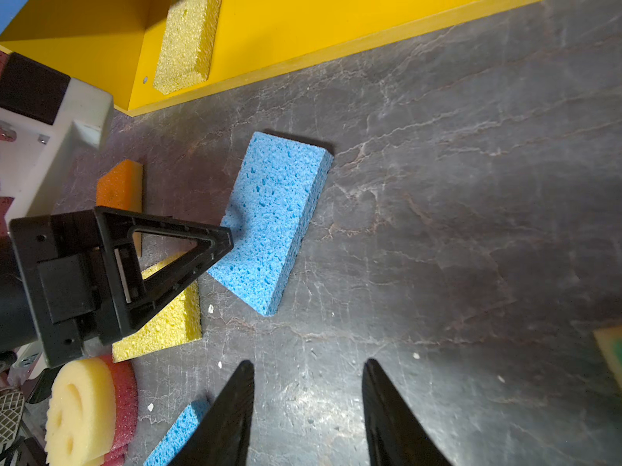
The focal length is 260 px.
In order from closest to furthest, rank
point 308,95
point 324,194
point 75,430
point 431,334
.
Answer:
point 431,334 → point 324,194 → point 308,95 → point 75,430

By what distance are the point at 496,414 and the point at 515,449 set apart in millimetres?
14

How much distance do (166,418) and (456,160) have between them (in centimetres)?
30.6

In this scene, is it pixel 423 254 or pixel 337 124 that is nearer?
pixel 423 254

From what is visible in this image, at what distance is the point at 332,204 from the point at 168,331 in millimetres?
180

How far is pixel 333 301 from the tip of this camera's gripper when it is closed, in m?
0.085

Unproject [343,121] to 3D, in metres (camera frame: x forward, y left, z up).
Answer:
(0.196, -0.024, 0.078)

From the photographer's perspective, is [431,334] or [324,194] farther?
[324,194]

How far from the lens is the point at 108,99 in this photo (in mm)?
152

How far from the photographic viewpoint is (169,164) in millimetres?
299

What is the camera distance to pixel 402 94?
0.177 m

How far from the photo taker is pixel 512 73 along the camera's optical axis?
148mm

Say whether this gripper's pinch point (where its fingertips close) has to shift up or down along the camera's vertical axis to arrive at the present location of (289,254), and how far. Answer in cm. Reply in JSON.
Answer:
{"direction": "up", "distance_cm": 3.4}

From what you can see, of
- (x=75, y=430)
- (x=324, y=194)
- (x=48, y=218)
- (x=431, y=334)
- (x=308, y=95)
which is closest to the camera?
(x=48, y=218)

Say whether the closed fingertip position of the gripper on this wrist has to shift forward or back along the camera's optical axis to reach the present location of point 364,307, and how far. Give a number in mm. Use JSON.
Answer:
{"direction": "forward", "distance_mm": 72}

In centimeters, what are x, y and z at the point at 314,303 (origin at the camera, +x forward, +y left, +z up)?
(18.5, -0.2, -4.6)

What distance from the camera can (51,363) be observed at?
0.113 metres

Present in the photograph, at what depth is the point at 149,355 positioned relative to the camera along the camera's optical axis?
26.3 cm

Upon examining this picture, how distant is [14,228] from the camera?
0.350 ft

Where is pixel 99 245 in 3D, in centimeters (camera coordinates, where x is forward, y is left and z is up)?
(13.5, 11.2, -0.6)

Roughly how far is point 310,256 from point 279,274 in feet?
0.084

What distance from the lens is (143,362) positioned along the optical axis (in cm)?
26.7

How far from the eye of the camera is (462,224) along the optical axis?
14.9 cm

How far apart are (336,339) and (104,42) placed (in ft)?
1.395

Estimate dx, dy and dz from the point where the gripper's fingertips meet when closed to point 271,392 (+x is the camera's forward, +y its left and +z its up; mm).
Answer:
(94, 26, -59)

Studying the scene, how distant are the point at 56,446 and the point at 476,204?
0.409 metres
